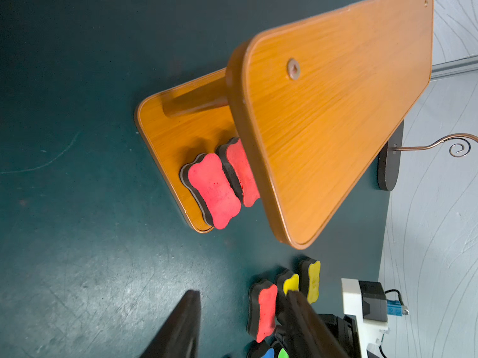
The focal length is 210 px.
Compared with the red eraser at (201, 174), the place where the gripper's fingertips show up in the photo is lower.
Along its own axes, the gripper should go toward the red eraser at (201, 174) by 3.9 centimetres to the left and 0.6 centimetres up.
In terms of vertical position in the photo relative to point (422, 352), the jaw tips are further up.
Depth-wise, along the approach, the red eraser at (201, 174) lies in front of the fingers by 11.7 centimetres.
